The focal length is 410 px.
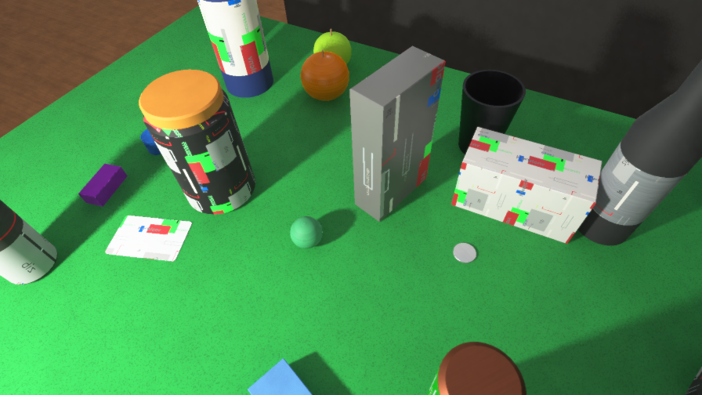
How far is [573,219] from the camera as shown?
43.0cm

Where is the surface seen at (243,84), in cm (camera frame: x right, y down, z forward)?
(-16.2, -17.1, 62.1)

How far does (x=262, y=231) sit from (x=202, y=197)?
7.8 centimetres

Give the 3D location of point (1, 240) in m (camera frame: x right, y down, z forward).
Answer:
(-0.340, 0.042, 0.401)

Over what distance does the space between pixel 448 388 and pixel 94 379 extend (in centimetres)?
33.6

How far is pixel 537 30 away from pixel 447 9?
0.188m

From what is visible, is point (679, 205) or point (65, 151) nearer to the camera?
point (679, 205)

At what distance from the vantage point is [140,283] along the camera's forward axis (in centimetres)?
44.9

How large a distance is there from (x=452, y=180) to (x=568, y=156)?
0.134m

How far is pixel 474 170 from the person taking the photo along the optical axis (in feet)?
1.445

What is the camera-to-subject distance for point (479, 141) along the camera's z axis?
0.458 meters

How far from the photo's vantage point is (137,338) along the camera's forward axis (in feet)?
1.350

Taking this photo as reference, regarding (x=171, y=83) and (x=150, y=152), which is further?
(x=150, y=152)

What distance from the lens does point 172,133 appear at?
15.60 inches

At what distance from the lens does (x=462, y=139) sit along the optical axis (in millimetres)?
535

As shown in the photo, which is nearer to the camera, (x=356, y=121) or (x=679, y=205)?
(x=356, y=121)

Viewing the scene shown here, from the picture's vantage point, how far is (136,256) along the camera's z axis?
0.469 m
